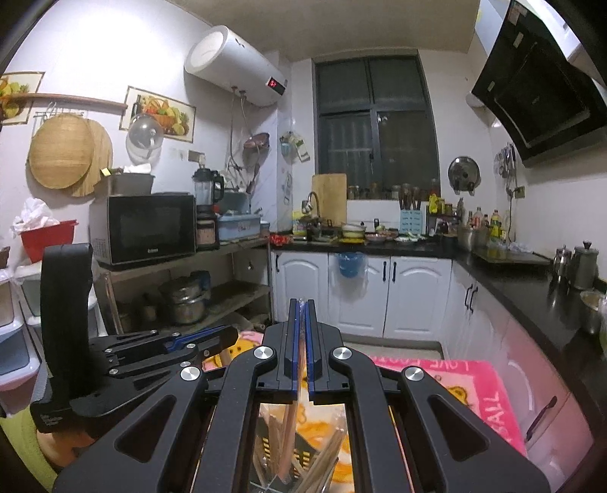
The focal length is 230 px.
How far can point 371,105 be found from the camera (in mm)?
1867

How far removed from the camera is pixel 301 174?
6.924ft

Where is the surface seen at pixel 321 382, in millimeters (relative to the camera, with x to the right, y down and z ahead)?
(7, 45, 69)

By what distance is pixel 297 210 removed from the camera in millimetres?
2166

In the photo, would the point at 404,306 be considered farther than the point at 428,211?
No

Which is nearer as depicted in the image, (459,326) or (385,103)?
(459,326)

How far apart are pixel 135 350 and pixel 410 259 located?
1.44m

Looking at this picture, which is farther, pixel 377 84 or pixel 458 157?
pixel 377 84

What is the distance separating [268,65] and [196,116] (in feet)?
2.24

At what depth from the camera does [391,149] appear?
73.43 inches

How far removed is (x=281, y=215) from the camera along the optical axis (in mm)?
2016

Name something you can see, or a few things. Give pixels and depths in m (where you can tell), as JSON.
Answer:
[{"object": "wooden chopstick", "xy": [289, 428]}, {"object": "microwave", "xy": [148, 227], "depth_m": 0.775}]

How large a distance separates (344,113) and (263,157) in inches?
37.08

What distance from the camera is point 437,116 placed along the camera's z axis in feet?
5.06

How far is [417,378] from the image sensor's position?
0.06 metres

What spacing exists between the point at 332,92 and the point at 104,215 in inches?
90.09

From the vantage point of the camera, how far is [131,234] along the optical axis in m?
0.72

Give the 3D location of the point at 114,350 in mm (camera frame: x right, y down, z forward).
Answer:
(-139, 75, 119)
